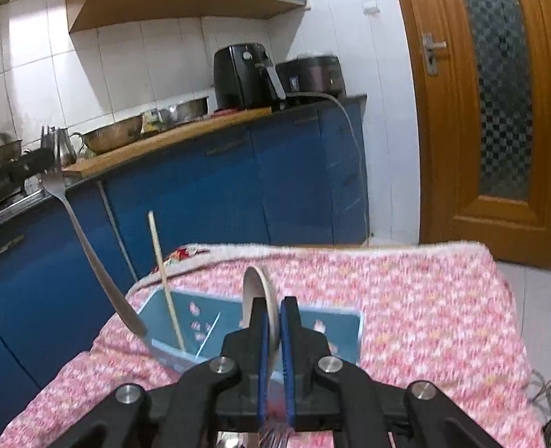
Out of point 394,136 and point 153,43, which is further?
point 394,136

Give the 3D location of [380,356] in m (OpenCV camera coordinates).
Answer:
(0.112, 0.140, 0.287)

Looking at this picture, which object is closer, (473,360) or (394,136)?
(473,360)

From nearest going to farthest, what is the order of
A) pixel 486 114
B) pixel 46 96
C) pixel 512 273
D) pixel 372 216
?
1. pixel 46 96
2. pixel 486 114
3. pixel 512 273
4. pixel 372 216

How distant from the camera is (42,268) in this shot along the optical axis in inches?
19.89

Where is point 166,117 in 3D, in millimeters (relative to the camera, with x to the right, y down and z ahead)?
(-404, -398, 1031)

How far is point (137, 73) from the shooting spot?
1047 mm

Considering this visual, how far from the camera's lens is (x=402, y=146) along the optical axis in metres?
1.36

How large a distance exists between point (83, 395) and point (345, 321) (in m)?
0.33

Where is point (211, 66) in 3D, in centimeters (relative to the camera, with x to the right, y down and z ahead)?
(-30.3, -75.8, 130.4)

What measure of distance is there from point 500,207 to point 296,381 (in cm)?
145.3

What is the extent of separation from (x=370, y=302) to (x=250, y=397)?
13.07 inches

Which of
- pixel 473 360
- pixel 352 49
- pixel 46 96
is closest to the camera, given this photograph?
pixel 473 360

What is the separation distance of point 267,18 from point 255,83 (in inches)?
28.03

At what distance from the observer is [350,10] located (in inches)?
46.81

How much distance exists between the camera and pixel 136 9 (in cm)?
84.5

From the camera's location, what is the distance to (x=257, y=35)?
1465 mm

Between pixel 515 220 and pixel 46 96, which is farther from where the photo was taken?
pixel 515 220

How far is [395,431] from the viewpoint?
0.06m

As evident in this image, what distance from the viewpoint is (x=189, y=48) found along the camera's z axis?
119.2 cm

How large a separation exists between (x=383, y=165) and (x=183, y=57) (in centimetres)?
110.5

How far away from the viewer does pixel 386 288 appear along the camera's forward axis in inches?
15.38

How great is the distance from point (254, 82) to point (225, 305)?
1050 mm
